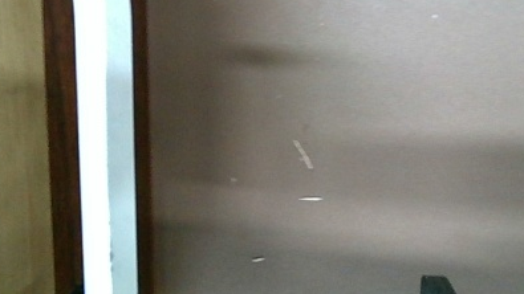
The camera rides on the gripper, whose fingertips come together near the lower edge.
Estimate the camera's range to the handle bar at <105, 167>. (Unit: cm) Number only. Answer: 12.2
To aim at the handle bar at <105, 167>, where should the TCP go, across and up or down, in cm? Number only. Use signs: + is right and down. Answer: -3.7, -4.8
